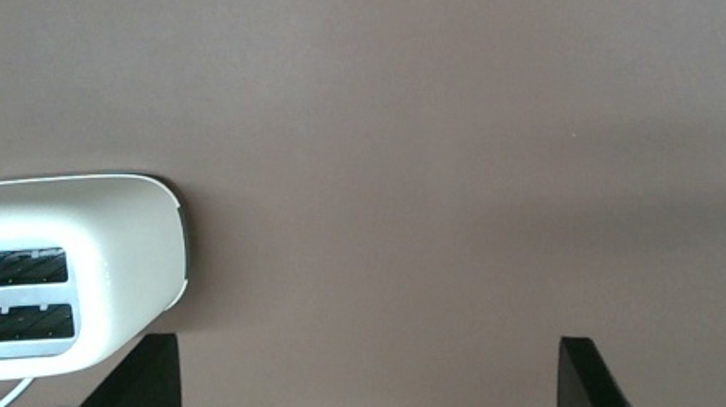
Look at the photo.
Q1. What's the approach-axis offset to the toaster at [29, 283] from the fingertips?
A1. 12.6 in.

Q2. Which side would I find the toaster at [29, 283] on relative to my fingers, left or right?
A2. Left.

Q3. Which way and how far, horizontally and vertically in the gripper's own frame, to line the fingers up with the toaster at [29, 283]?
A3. Left by 11.1 in; down by 3.2 in.

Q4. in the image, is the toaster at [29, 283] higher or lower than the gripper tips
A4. Higher.

